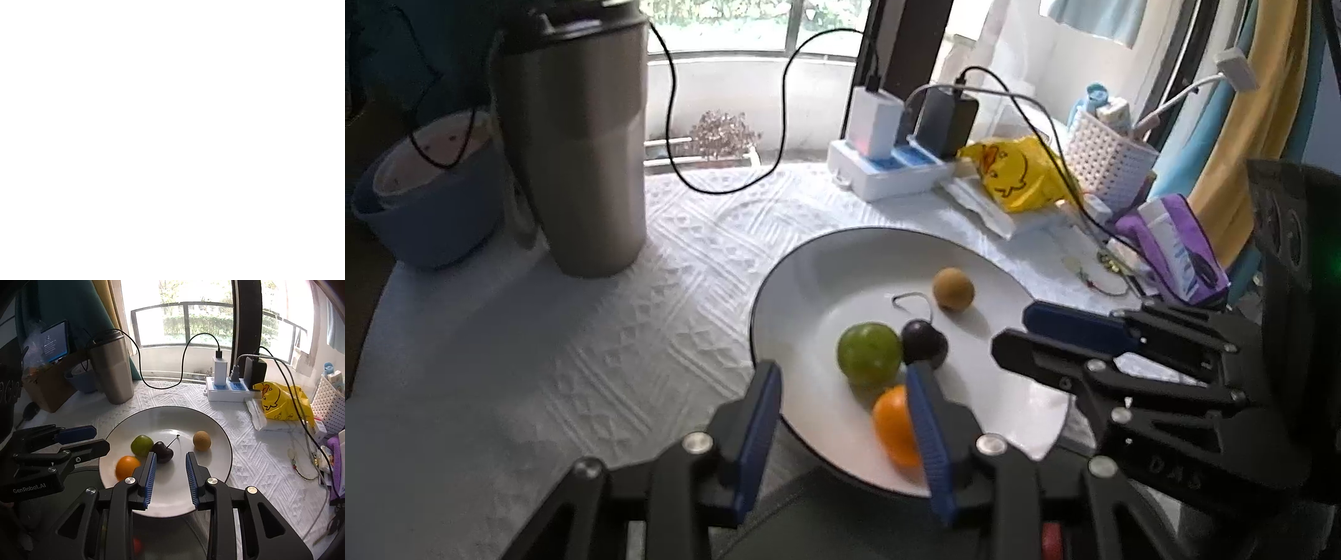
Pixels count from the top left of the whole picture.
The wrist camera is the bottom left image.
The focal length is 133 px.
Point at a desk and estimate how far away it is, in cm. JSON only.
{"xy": [248, 463], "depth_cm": 16.3}
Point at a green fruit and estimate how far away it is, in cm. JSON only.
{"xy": [141, 445], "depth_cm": 17.0}
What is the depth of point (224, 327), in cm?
129.3
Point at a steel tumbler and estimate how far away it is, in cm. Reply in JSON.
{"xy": [112, 370], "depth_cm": 24.1}
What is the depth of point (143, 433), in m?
0.219
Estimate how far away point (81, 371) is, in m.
0.322
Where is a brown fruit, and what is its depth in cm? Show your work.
Pixel: (201, 440)
Opposite edges: (201, 430), (201, 451)
Apparent span = 451 − 430 = 21 px
True span ≈ 2.9 cm
Distance = focal length × true span / apparent span = 133 × 2.9 / 21 = 18.4 cm
